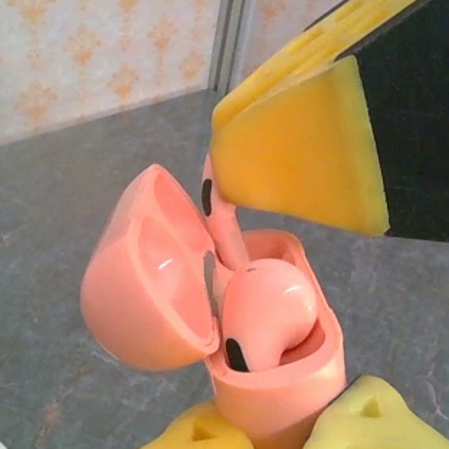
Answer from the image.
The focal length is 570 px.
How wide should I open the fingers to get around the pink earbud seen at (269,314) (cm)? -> 1.4 cm
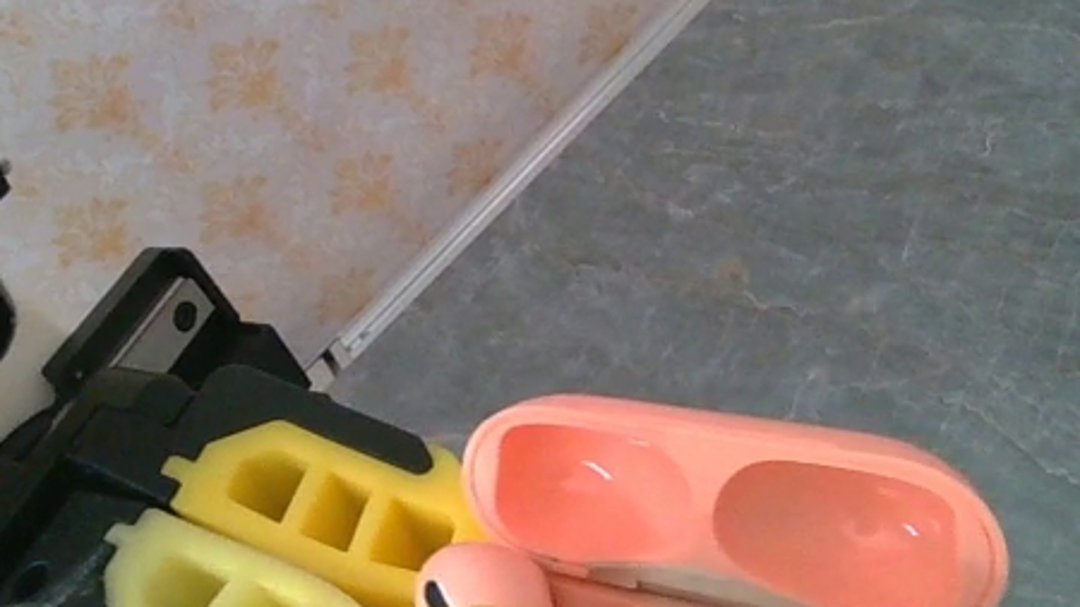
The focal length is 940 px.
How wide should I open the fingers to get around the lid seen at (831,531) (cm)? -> 2.2 cm
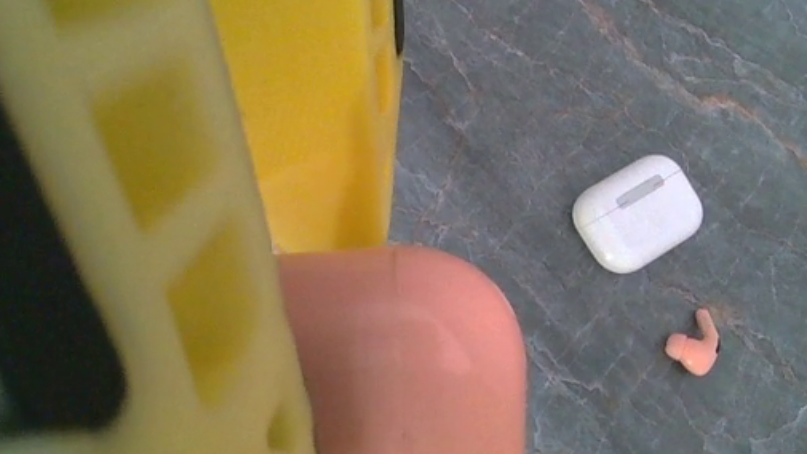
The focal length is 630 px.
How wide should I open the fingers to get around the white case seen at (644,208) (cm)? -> 5.8 cm
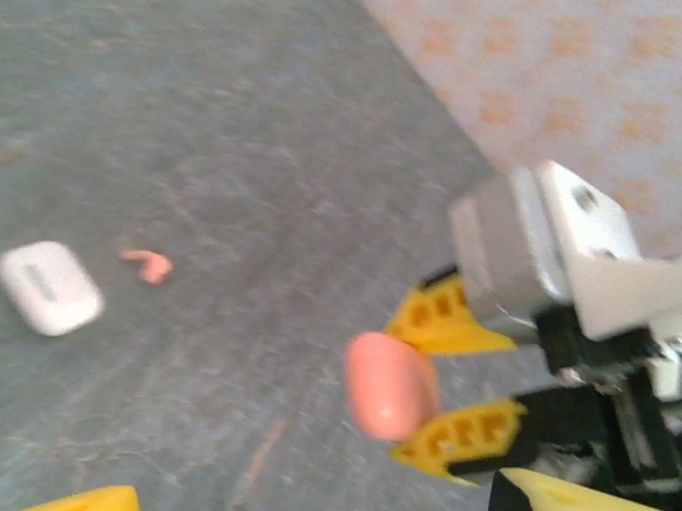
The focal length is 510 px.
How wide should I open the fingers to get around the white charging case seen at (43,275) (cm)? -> 4.4 cm
